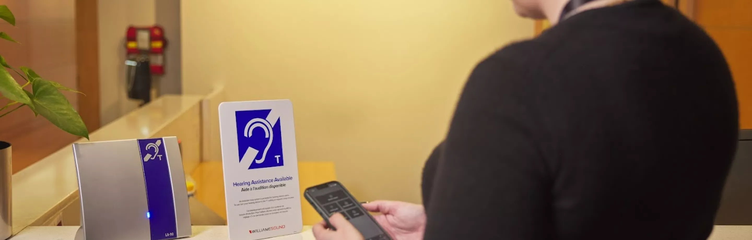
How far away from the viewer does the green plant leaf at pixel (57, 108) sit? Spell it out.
two hundred three centimetres
